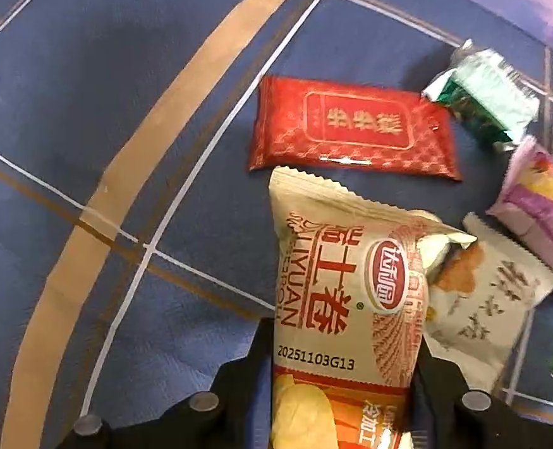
Prompt: Estimate, in the real 3D scene, the distance from the egg-roll packet at (346, 333) to the tablecloth at (20, 175). I need it in inches.
Response: The egg-roll packet at (346, 333) and the tablecloth at (20, 175) sit about 8.1 inches from each other.

Prompt: Work out how far point (336, 26) is from point (48, 228). I need it in inches.
Response: In the real scene, point (336, 26) and point (48, 228) are separated by 8.7 inches, point to point.

Prompt: Could you work out the distance between point (55, 384) and point (375, 436) in inches?
Response: Going straight from point (55, 384) to point (375, 436) covers 6.1 inches.

Prompt: If I'm looking through this camera, how far away is point (48, 228) in inches?
Response: Relative to the camera, point (48, 228) sits at a depth of 7.2 inches.

